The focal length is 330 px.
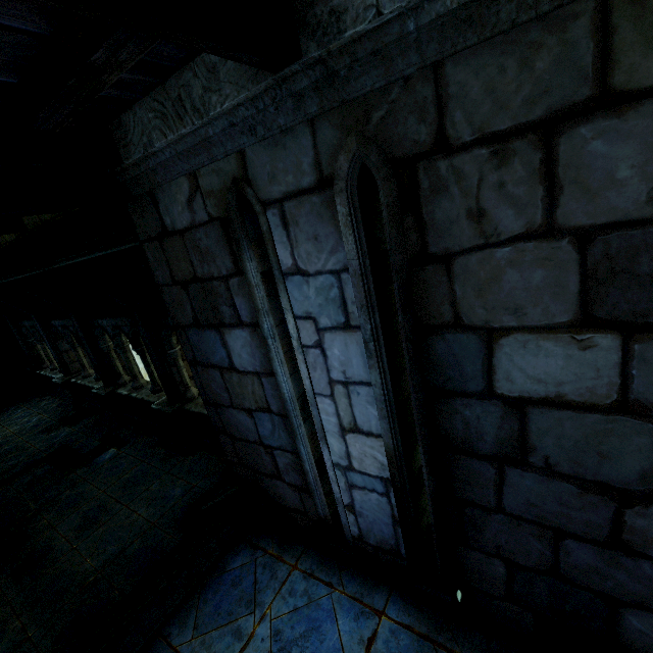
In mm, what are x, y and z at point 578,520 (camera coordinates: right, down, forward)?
(1502, 1161, 1950)

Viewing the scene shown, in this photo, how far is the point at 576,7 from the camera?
1.19 meters

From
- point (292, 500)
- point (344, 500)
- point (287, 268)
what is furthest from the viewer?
point (292, 500)

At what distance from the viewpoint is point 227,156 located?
7.45 ft

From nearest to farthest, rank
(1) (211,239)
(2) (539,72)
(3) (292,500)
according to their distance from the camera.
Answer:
(2) (539,72) < (1) (211,239) < (3) (292,500)

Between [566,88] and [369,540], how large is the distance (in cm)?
355

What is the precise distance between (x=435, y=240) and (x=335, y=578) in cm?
337

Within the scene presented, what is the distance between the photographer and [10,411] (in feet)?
40.0

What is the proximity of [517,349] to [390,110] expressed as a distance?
140 cm

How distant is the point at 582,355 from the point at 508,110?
1.19 meters

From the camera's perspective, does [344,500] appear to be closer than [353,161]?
No

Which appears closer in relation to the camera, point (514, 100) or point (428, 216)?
point (514, 100)

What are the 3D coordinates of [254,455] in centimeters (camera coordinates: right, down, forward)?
(-81, 146, 369)

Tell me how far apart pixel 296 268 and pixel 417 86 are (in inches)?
49.6

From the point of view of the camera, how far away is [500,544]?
2.33m

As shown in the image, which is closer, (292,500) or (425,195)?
(425,195)

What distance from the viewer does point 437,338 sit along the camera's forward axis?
1962 millimetres

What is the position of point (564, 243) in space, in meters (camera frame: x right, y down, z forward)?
(1.07, -0.37, 1.47)

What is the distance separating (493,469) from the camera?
2125 mm

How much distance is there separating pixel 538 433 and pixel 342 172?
73.6 inches

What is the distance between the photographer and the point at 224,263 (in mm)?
2705

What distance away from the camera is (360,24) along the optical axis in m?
1.43

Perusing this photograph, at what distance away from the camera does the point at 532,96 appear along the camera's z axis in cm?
134
